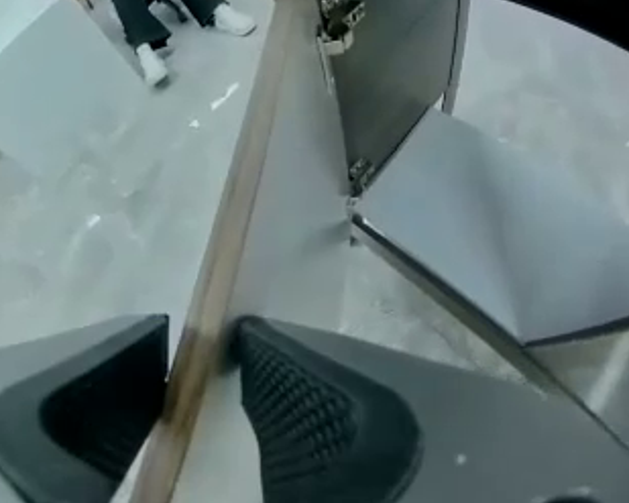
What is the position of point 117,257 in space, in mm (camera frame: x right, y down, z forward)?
(-634, 49, 885)

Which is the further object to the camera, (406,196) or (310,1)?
(406,196)

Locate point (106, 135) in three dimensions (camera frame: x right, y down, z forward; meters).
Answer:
(-0.918, -0.498, 1.096)

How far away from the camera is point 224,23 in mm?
1152

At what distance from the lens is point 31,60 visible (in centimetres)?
71.2

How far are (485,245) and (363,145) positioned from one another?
0.869 feet

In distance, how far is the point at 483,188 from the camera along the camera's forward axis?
1.828 feet

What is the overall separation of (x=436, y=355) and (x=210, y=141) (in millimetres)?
908

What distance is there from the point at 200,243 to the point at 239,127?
1.422 ft

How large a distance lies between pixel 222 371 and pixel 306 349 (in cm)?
3.8

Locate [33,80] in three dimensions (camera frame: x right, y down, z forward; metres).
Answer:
(-1.126, -0.665, 0.771)

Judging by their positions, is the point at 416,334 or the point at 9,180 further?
the point at 9,180

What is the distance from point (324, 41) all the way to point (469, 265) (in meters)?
0.434

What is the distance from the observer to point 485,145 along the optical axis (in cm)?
57.9

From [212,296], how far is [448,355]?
715 millimetres

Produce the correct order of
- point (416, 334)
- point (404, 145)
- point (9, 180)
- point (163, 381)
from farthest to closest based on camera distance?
point (9, 180)
point (416, 334)
point (404, 145)
point (163, 381)

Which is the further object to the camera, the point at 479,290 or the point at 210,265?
the point at 479,290

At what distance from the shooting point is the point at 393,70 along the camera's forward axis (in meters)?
0.413

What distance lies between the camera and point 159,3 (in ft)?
4.548

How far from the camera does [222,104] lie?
102.9 centimetres

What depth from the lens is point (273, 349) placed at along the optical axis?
0.098 m

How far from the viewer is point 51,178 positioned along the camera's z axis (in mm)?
1069

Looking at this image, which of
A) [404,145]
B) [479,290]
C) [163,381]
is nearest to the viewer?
[163,381]
